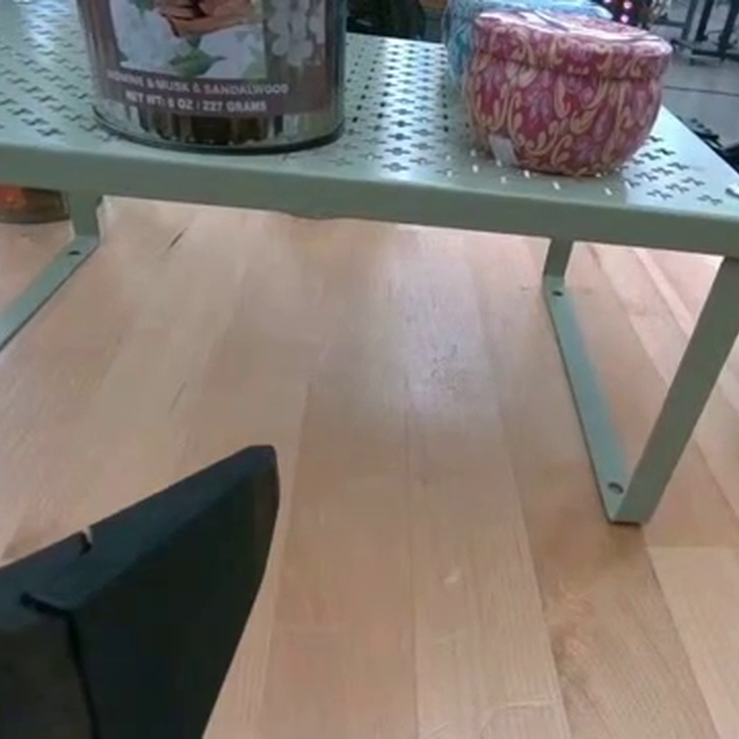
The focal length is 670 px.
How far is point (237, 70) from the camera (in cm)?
17.3
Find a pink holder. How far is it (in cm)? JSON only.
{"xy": [567, 70], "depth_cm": 18.4}
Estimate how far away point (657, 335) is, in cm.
40.2
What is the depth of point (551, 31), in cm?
18.6
